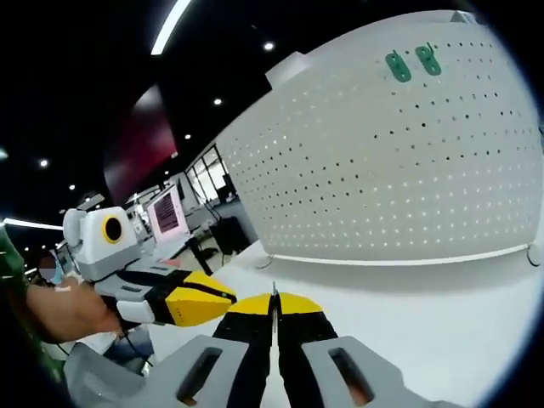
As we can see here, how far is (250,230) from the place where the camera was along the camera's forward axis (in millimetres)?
2520

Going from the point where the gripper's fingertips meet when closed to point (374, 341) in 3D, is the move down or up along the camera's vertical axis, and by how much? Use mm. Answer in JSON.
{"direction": "down", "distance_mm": 118}

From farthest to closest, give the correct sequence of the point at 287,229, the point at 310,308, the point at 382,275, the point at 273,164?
the point at 287,229
the point at 273,164
the point at 382,275
the point at 310,308

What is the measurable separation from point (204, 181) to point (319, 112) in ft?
19.49

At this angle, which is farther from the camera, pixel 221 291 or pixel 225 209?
pixel 225 209

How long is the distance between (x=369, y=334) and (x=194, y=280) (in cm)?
23.1

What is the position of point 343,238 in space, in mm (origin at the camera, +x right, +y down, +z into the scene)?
(134, 54, 329)

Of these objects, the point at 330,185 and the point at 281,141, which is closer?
the point at 330,185

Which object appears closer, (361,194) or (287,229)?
(361,194)

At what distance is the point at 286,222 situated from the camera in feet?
1.36

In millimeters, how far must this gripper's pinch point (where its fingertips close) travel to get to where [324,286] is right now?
227

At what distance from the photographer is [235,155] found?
0.42m

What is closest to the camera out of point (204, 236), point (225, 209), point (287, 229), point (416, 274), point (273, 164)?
point (416, 274)

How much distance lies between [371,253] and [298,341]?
0.30m

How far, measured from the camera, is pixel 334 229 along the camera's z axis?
1.098 ft

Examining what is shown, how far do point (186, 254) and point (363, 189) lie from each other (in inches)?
161.81

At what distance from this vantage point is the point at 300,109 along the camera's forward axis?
0.27 meters

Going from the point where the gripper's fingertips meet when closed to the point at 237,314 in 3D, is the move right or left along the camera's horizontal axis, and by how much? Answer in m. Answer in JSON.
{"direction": "left", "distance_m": 0.029}

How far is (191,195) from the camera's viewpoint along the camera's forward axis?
206.77 inches

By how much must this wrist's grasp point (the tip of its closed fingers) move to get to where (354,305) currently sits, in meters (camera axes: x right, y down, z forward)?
(0.117, 0.098, 0.112)

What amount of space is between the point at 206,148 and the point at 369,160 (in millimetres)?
5730

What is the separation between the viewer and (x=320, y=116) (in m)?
0.25

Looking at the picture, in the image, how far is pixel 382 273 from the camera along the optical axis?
0.27 meters

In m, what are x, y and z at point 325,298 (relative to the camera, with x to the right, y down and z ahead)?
(0.090, 0.158, 0.286)

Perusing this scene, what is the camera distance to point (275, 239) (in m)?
0.47

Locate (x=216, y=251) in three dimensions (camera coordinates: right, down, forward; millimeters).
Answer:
(-1101, 767, 3200)

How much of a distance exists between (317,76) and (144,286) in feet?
1.12
